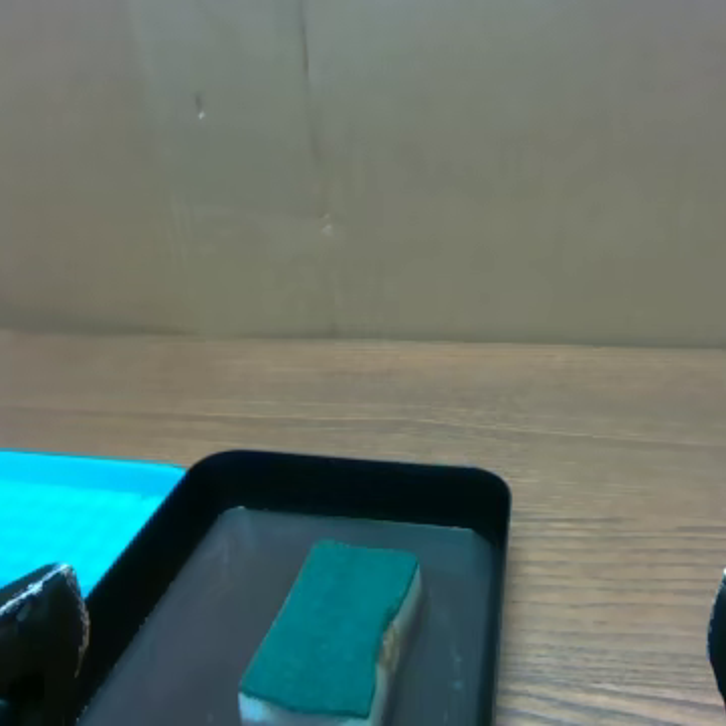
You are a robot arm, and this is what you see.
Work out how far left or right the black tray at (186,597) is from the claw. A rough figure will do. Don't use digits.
Eleven centimetres to the left.
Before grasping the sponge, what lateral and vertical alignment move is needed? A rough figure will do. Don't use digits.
Three centimetres to the left / fifteen centimetres down.
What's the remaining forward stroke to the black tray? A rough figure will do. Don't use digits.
Nineteen centimetres.
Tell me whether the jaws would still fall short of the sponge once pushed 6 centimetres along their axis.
Yes.
